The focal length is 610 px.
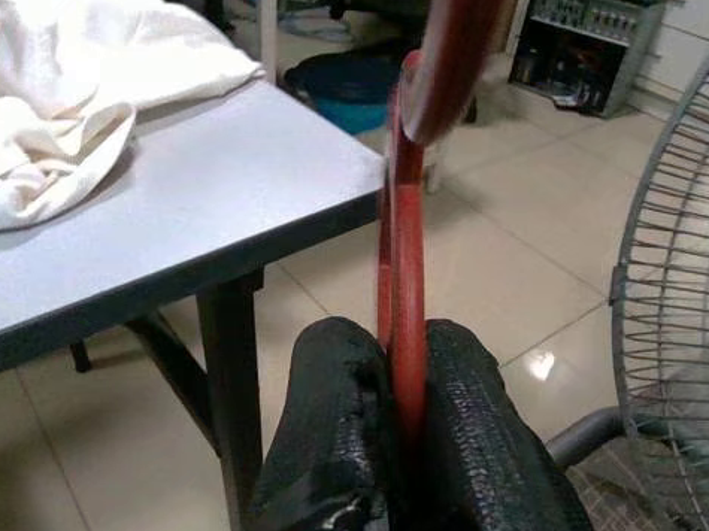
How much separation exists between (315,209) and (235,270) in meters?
0.045

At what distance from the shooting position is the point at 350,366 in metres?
0.072

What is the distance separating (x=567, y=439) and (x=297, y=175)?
35.5cm

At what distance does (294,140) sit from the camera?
0.302 meters

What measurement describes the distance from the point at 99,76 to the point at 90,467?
0.819 metres

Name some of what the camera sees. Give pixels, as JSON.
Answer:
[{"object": "red hanger", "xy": [402, 260]}]

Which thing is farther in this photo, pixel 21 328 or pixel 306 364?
pixel 21 328

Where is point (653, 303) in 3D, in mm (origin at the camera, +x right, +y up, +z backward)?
(158, -20, -323)

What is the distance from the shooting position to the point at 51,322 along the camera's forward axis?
0.681ft

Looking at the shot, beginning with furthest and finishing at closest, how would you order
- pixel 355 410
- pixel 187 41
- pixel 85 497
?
pixel 85 497, pixel 187 41, pixel 355 410

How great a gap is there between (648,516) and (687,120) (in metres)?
0.308

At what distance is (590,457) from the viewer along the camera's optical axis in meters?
0.501

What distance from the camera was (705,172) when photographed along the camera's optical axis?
0.994 feet

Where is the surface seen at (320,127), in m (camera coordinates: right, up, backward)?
(-0.018, 0.071, -0.314)

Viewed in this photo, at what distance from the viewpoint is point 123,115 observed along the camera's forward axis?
10.65 inches

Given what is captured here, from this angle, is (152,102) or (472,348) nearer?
(472,348)

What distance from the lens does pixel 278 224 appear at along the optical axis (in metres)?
0.255

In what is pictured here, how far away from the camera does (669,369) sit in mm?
327
